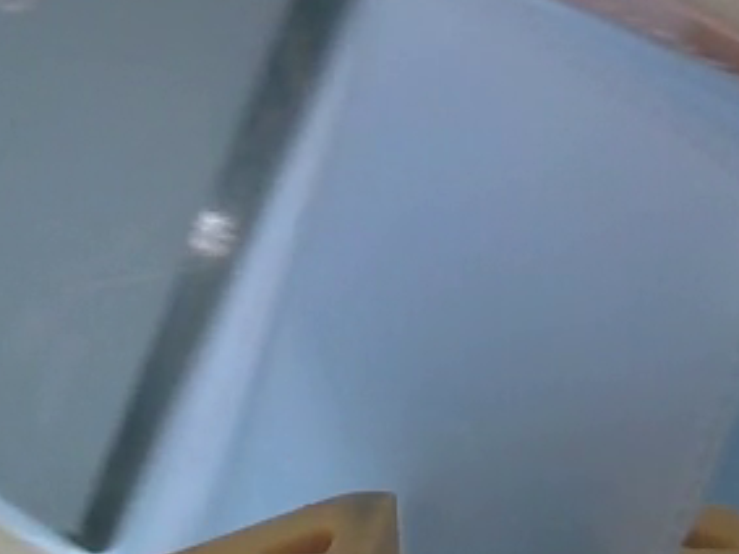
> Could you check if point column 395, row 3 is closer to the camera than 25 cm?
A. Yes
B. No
A
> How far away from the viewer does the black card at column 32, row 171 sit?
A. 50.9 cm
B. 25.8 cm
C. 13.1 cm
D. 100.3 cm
C
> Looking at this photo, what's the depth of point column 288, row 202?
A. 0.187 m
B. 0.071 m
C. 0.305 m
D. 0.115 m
D
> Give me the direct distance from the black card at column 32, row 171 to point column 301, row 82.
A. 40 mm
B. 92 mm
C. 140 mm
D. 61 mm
A
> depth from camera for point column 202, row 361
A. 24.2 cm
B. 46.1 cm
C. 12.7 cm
C
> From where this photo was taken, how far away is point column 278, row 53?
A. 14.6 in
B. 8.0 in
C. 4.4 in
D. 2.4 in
C
